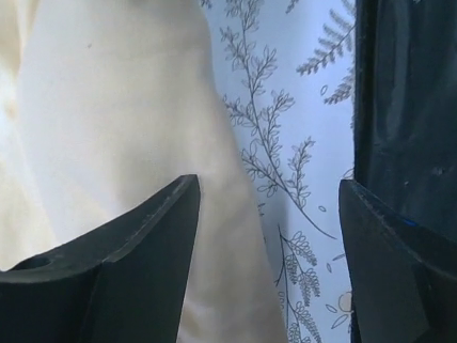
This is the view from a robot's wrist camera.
The cloth @ (79, 100), left or right of the fingertips, and how much? No need to be exact.
=> left 6 cm
Along the line the hand is pointing, how far ahead of the fingertips does the cloth @ (79, 100) lie? No need to be exact.
=> approx. 2 cm
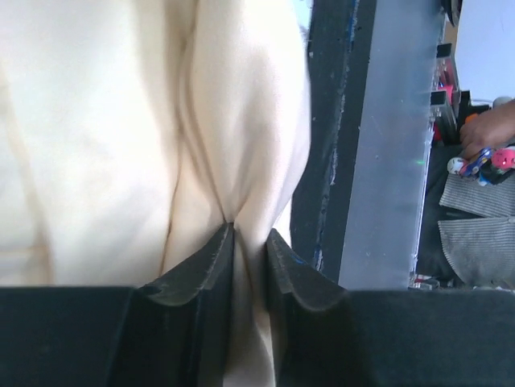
The cloth @ (154, 116), left or right of the fingertips, and how much? No need to be exact.
=> left 4 cm
Along the line the hand is pointing, how far ahead of the fingertips does the cloth @ (154, 116) lie? No need to be exact.
=> approx. 3 cm
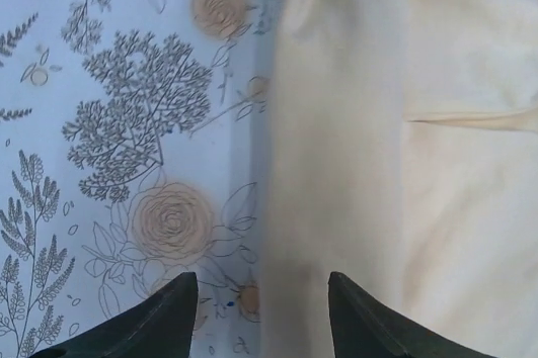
The bare floral table covering @ (104, 135), left or right of the fingertips, and how much? No need to be exact.
=> left 7 cm
Along the line the hand is pointing, how far ahead of the fingertips does the bare floral table covering @ (104, 135) lie? No need to be exact.
=> approx. 7 cm
